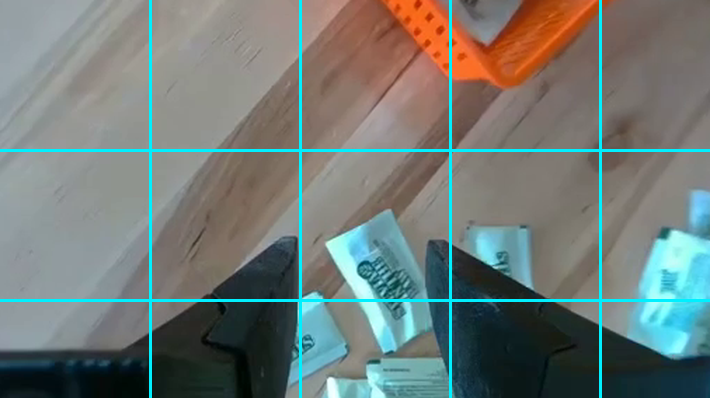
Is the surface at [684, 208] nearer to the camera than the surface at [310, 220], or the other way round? the surface at [310, 220]
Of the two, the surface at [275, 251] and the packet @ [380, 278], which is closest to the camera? the surface at [275, 251]
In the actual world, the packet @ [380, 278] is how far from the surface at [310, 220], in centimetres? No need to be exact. roughly 4 cm
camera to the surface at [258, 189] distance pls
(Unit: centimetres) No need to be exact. roughly 21 cm
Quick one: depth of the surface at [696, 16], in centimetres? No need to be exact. roughly 26 cm
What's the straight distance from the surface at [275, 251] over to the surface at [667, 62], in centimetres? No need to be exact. roughly 26 cm
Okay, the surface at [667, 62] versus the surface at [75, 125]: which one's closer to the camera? the surface at [75, 125]
